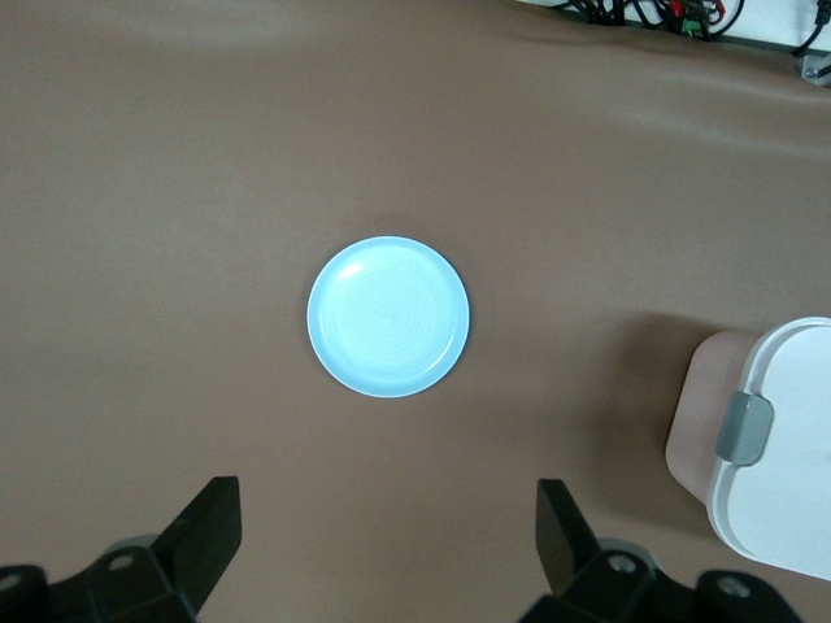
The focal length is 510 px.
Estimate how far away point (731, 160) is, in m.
0.600
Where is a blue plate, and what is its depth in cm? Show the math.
Location: (387, 301)
Edge pixels: (308, 316), (468, 316)
Apparent size = 468 - 308 = 160 px
Actual size ≈ 18.4 cm
Depth = focal length × actual size / apparent size = 510 × 18.4 / 160 = 58.6 cm
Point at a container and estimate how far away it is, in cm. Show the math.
Location: (748, 447)
Edge pixels: (748, 334), (748, 557)
Apparent size = 557 - 334 = 223 px
Actual size ≈ 21.7 cm
Depth = focal length × actual size / apparent size = 510 × 21.7 / 223 = 49.6 cm
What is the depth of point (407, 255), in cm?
58.2
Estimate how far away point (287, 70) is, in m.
0.576
